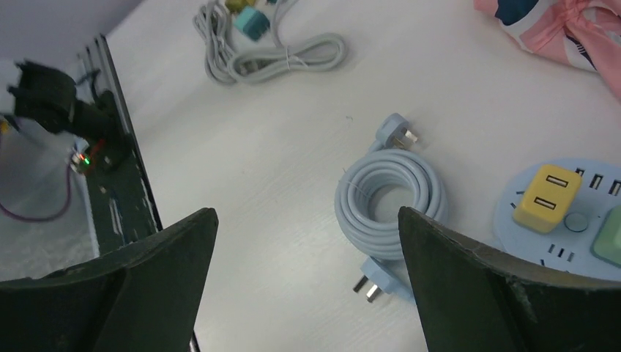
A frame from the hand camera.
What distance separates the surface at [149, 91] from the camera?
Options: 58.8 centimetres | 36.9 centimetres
58.8 centimetres
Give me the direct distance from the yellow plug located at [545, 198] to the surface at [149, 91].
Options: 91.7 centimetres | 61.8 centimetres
61.8 centimetres
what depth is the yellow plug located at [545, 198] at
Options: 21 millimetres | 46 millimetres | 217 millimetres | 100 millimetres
217 millimetres
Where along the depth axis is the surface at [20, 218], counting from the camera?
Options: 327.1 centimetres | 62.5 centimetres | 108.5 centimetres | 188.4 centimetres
62.5 centimetres
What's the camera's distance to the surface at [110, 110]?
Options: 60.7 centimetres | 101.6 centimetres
60.7 centimetres
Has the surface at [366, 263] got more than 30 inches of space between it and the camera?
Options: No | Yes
No
